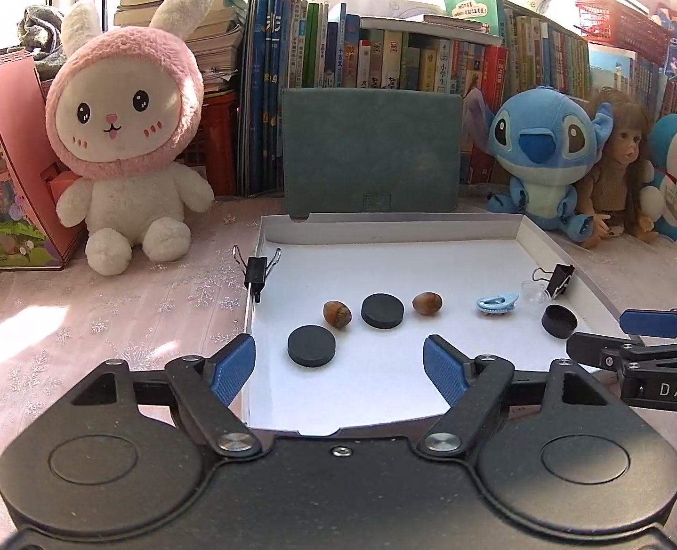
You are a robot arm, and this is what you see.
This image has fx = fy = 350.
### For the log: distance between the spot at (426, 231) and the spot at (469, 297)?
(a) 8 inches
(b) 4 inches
(b) 4 inches

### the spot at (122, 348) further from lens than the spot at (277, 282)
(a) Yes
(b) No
(b) No

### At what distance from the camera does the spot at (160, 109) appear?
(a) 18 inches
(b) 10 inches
(b) 10 inches

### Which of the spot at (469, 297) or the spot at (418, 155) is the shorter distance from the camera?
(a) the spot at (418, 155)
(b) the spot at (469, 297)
(b) the spot at (469, 297)

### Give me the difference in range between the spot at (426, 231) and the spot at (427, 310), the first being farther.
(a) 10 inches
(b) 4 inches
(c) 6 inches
(b) 4 inches

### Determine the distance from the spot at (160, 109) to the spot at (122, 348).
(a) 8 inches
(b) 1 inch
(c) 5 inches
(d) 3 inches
(a) 8 inches

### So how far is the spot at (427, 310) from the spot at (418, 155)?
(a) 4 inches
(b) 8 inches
(b) 8 inches

